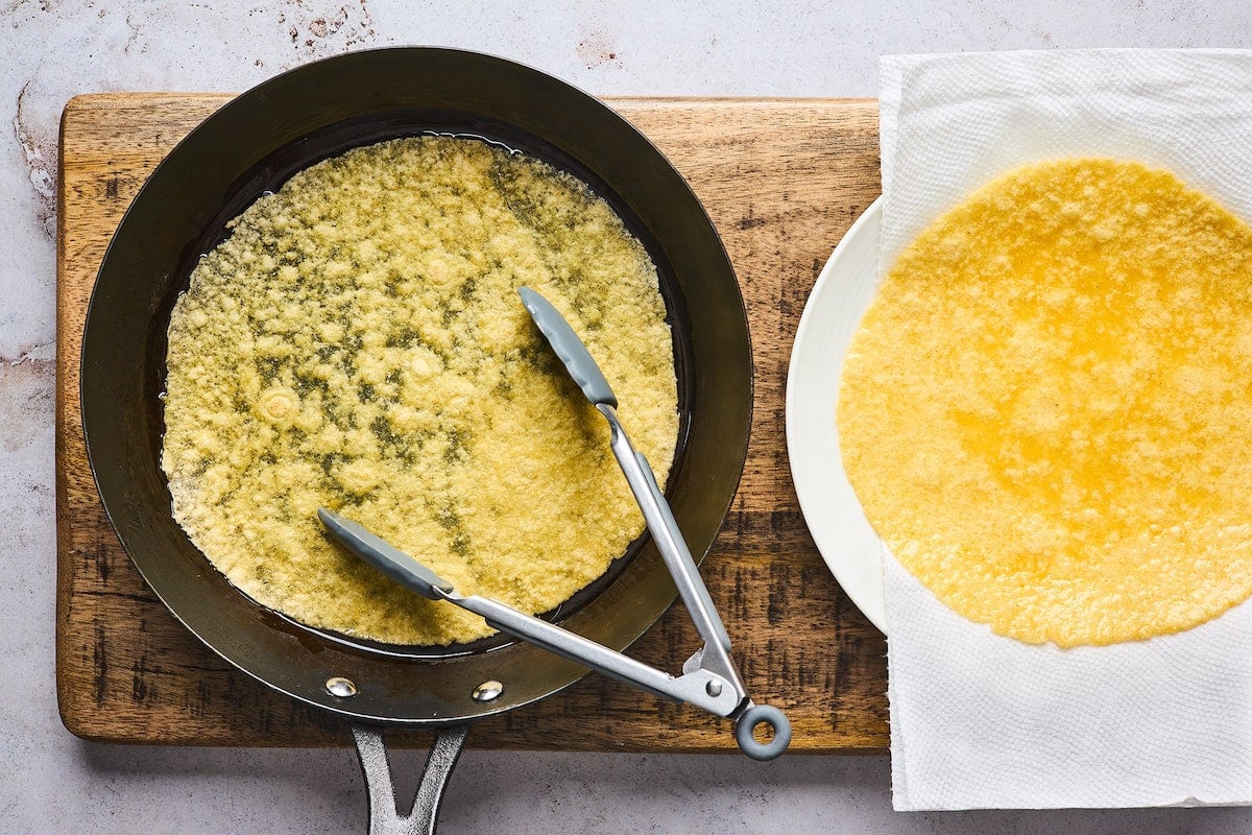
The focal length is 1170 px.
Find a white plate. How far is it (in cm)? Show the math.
Location: (816, 414)
Edge pixels: (853, 223), (884, 633)
Apparent span = √((884 − 853)² + (633 − 223)²) = 411 px
Physical span ≈ 19.0 cm
Depth = focal length × physical span / apparent span = 1170 × 19.0 / 411 = 54.1 cm
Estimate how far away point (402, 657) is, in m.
0.552
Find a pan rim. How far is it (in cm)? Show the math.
Location: (119, 507)
Edge pixels: (83, 422), (750, 352)
Apparent span = √((750 − 83)² + (422 − 352)²) = 671 px
Physical span ≈ 29.4 cm
Depth = focal length × physical span / apparent span = 1170 × 29.4 / 671 = 51.3 cm
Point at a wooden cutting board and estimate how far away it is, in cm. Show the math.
Location: (745, 570)
Edge pixels: (63, 532), (783, 420)
Apparent span = √((783 − 63)² + (532 − 420)²) = 729 px
Physical span ≈ 34.3 cm
Depth = focal length × physical span / apparent span = 1170 × 34.3 / 729 = 55.0 cm
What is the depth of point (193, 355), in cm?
54.5
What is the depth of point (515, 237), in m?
0.547
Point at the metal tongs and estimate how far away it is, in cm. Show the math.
Location: (697, 670)
Edge pixels: (521, 290), (780, 753)
Apparent span = √((780 − 521)² + (753 − 290)²) = 531 px
Physical span ≈ 21.1 cm
Depth = focal length × physical span / apparent span = 1170 × 21.1 / 531 = 46.5 cm
